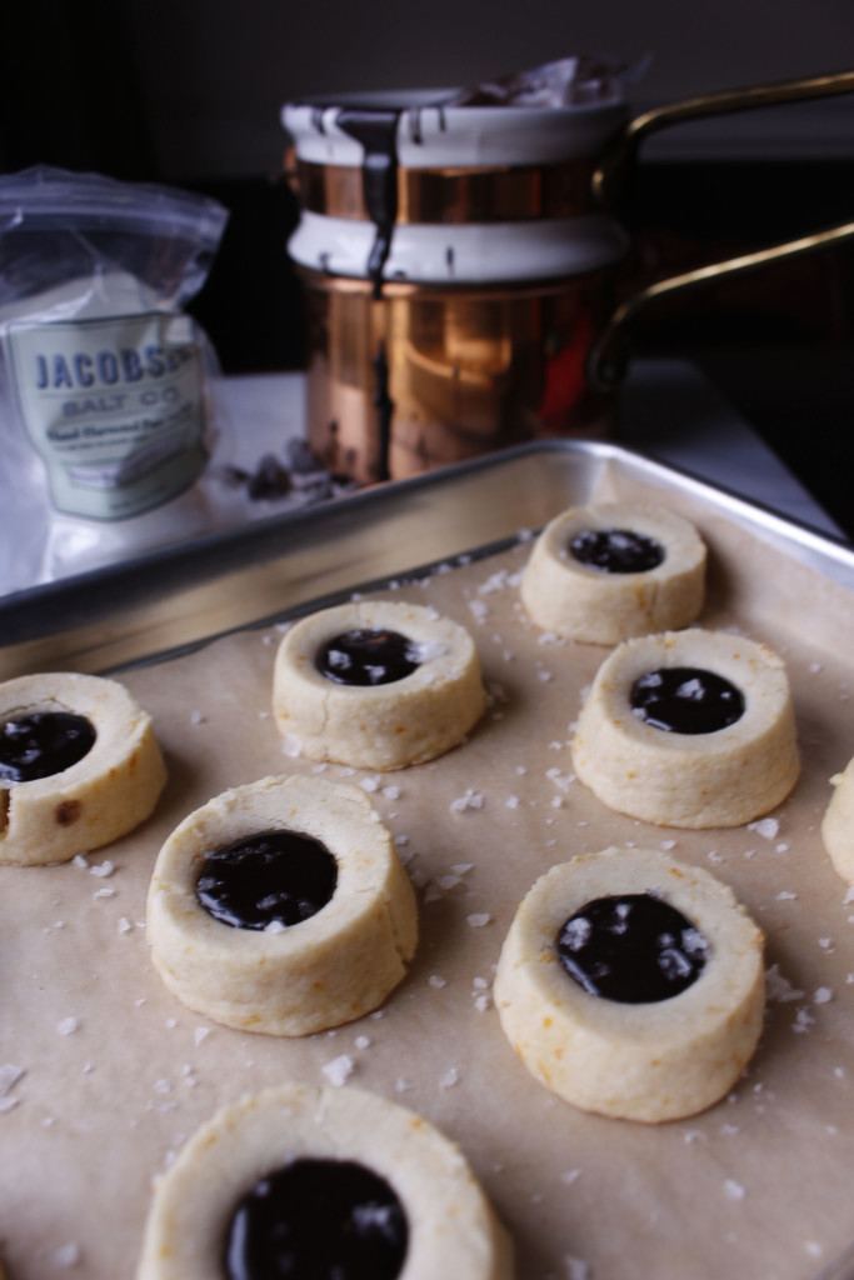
Along the camera's viewing axis, the shortbread cookie dough near 633,984 is 12.9 inches out.
The actual distance between the surface at 802,963 and the shortbread cookie dough near 633,984 is close to 1.7 inches.
As far as I can tell, the surface at 764,774 is 14.7 inches from the camera.
The camera is separated from the surface at 401,799 by 15.2 inches.
In terms of distance to the camera, between the surface at 802,963 and the surface at 251,740 the larger belongs to the surface at 251,740.
The vector from the surface at 401,799 to the surface at 764,774 has a length of 3.3 inches.
